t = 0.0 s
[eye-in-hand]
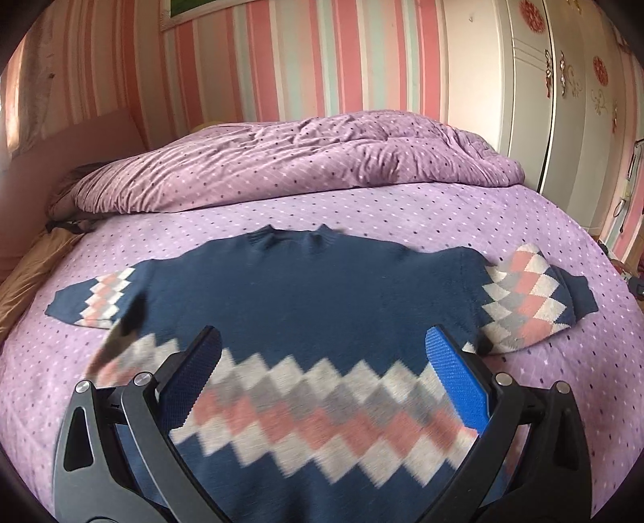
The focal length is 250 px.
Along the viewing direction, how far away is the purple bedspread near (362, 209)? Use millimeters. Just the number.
580
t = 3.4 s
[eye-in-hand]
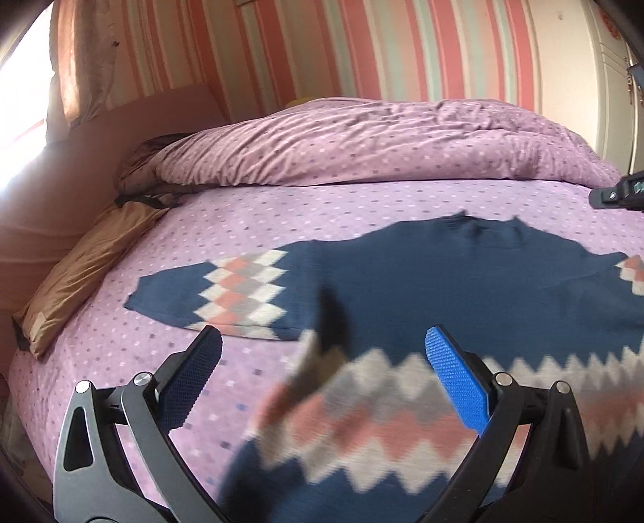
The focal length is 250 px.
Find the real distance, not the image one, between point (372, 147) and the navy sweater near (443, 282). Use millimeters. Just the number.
409
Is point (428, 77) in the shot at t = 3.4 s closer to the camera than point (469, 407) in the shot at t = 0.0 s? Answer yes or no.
no
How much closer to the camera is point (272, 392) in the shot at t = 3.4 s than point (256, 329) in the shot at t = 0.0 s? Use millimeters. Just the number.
113
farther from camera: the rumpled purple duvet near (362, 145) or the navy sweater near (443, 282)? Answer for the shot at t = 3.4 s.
rumpled purple duvet
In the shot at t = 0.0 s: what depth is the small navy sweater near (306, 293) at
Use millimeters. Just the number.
369
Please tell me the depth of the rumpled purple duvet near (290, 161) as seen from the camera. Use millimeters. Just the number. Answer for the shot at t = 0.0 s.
662
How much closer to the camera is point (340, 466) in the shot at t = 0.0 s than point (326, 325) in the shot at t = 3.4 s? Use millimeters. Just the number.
100
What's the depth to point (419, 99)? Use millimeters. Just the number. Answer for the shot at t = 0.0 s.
1281
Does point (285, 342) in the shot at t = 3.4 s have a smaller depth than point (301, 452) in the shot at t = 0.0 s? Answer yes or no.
no
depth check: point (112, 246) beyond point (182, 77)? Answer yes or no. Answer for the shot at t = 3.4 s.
no
